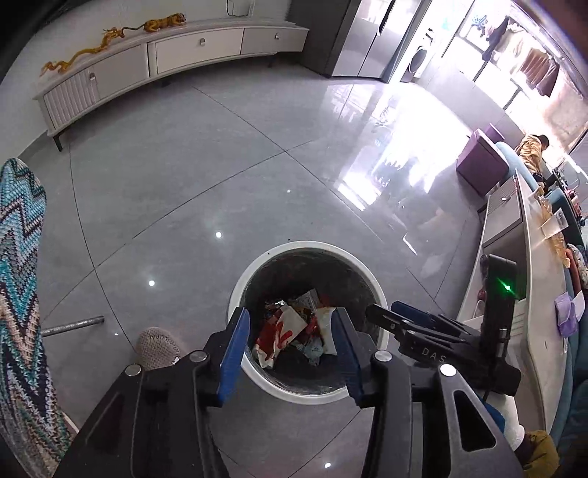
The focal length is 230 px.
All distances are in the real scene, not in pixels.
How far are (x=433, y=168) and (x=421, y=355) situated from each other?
1.343 metres

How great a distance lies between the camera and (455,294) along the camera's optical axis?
2.383ft

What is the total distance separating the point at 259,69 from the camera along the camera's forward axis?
1193 millimetres

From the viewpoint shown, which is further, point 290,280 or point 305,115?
point 305,115

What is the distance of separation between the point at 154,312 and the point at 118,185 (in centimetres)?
49.6

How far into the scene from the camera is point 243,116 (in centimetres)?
88.2

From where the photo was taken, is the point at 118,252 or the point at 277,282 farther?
the point at 118,252

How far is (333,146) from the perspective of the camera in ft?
2.978

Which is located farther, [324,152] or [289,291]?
[324,152]

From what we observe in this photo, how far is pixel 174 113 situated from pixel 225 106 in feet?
0.852

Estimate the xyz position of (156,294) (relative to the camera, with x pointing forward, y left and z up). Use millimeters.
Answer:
(509, 348, -100)

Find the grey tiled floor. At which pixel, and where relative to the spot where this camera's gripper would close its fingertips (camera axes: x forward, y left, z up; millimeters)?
(184, 191), offset (522, 341, 242)

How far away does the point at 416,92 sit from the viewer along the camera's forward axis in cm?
199.5

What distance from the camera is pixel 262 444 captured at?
410mm

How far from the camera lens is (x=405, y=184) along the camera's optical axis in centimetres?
92.1

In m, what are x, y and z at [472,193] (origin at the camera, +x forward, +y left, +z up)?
(1.121, -1.230, 0.424)

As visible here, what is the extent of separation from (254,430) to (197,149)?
92.4 centimetres

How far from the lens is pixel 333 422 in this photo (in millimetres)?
467
